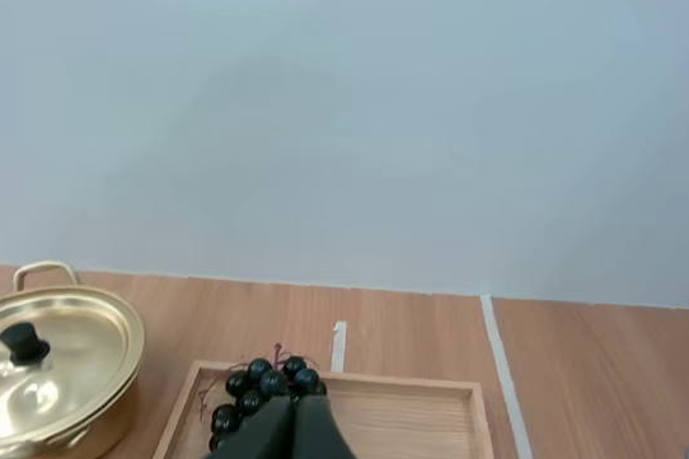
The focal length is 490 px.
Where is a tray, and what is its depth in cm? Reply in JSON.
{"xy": [415, 446], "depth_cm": 40.4}
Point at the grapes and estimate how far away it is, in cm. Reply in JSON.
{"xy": [263, 382], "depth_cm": 37.6}
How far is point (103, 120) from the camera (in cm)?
45.7
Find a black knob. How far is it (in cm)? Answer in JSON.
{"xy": [24, 341], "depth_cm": 35.5}
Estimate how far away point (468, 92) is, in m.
0.427
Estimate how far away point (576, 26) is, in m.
0.390
